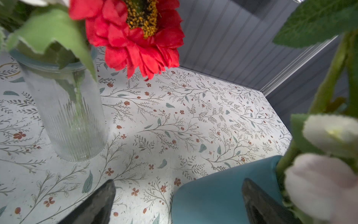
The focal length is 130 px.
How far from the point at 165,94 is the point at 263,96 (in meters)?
0.653

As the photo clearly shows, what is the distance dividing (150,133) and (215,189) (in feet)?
0.697

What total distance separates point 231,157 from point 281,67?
0.649 meters

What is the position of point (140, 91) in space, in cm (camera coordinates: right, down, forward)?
(-12.2, -6.0, 40.4)

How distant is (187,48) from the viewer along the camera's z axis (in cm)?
56.5

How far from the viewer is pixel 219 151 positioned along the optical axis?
394mm

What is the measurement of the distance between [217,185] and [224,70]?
0.624 meters

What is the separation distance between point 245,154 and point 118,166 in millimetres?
389

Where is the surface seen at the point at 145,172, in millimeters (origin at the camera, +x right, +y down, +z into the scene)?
(-73, 123, 276)

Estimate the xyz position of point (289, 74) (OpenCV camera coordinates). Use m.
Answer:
(0.631, -0.198, 0.736)

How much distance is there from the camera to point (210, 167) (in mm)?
350

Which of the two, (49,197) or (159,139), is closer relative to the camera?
(49,197)

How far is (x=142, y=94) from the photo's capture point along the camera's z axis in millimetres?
400

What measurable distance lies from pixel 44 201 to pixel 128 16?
0.921 feet

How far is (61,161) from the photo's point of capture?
23.0 centimetres

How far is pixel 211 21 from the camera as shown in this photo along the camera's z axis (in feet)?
1.628

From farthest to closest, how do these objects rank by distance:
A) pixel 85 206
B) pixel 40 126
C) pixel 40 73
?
pixel 40 126
pixel 40 73
pixel 85 206

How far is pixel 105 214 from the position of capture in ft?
0.271

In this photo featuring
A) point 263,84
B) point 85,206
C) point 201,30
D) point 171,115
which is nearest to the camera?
point 85,206

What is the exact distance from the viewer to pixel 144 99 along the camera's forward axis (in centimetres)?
39.2

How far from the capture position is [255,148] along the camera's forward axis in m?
0.475

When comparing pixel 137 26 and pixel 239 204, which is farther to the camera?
pixel 239 204

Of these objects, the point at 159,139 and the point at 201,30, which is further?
the point at 201,30
